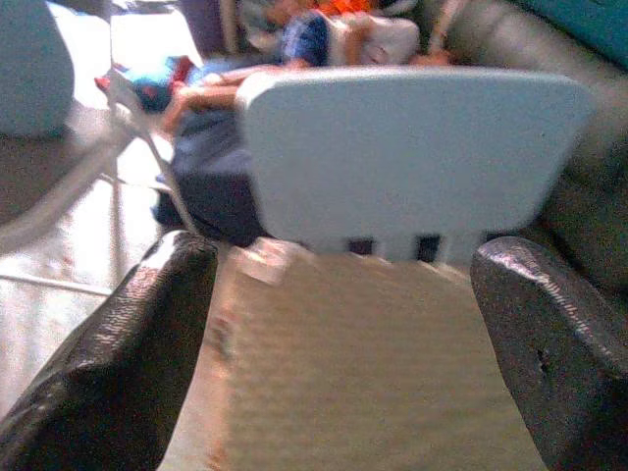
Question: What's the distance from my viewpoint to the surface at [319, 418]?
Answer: Around 38 centimeters.

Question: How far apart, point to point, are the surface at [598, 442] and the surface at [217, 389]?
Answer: Around 40 centimeters.

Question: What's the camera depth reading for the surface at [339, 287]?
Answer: Around 46 centimeters.

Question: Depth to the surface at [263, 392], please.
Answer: Around 39 centimeters.

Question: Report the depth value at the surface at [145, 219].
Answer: Around 107 centimeters.

